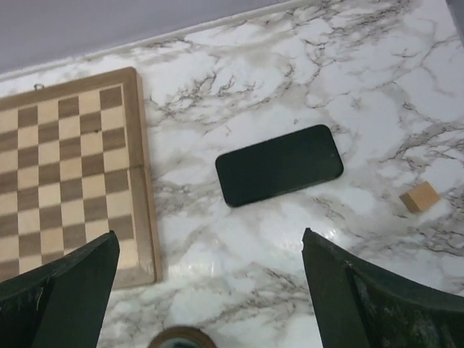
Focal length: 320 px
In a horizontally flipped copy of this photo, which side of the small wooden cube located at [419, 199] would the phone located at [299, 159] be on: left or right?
Right
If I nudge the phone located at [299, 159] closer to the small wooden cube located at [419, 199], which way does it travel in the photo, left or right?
Right
